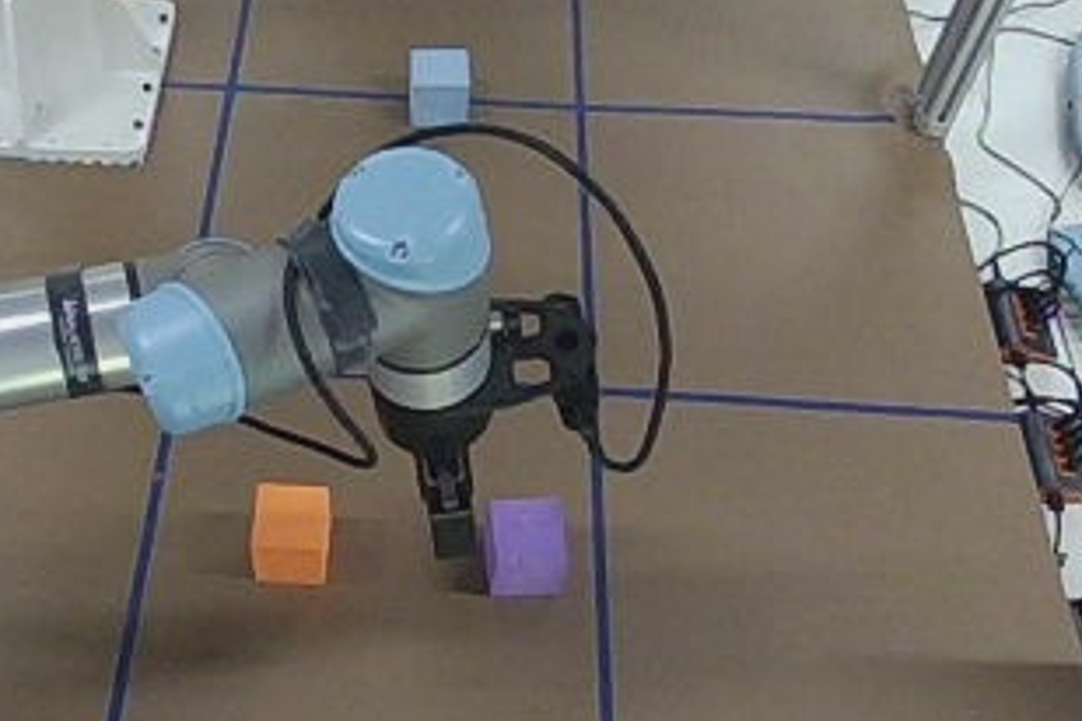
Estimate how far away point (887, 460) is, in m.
1.188
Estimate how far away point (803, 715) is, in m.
1.049
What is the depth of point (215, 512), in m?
1.153
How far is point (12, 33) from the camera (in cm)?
134.8
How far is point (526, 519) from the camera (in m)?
1.079
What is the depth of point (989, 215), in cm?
150.2
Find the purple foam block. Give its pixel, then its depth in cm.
(526, 537), 107.2 cm
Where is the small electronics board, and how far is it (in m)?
(1052, 407), 1.299 m
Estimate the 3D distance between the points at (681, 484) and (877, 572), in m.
0.181
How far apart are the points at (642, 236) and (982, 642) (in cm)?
51.1
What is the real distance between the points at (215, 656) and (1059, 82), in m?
1.291
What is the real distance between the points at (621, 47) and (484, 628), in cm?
77.4
